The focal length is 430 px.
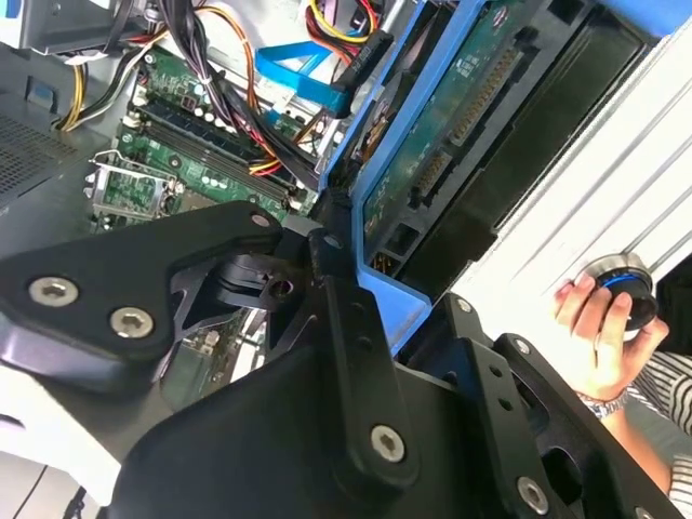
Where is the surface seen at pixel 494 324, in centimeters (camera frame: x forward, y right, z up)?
(48.8, 17.2, -7.7)

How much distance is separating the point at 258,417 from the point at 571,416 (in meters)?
0.073

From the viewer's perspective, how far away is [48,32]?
0.705 ft

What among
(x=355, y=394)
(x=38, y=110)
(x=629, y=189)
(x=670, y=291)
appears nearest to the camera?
(x=355, y=394)

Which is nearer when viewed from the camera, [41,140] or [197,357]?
[41,140]

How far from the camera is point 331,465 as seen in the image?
62 millimetres

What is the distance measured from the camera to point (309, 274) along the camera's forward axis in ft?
0.347

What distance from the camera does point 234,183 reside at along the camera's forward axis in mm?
388

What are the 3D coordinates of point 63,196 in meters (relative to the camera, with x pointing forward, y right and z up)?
(0.337, -0.222, 0.049)

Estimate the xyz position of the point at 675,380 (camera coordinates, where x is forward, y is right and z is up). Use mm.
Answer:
(674, 527, -195)

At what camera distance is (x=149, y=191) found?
395 millimetres

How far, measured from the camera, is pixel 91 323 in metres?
0.062

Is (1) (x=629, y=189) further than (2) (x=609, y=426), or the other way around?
(2) (x=609, y=426)

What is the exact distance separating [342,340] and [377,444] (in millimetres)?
21

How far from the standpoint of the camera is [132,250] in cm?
7.8

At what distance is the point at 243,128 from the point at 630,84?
1.046 ft

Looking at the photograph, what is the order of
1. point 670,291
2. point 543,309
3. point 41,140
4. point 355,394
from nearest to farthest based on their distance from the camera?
point 355,394 → point 41,140 → point 543,309 → point 670,291

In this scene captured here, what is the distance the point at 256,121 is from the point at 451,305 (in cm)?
23.0

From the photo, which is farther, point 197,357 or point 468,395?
point 197,357

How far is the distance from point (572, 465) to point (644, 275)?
41.7 centimetres

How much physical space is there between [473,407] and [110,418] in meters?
0.062

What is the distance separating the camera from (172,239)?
0.086 metres

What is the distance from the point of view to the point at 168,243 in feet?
0.276
